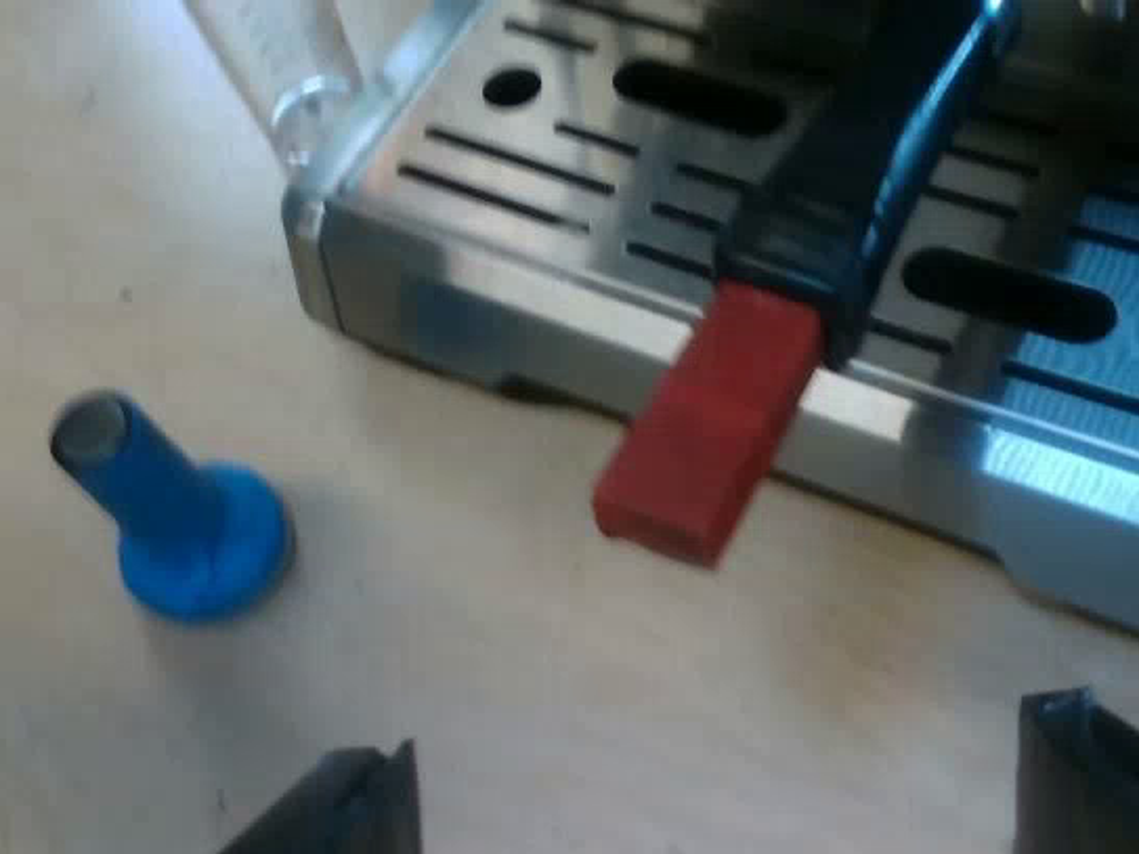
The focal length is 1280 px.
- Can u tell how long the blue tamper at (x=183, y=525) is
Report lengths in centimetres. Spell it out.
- Seven centimetres
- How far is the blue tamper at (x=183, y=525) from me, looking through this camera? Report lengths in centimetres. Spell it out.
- Thirty-seven centimetres
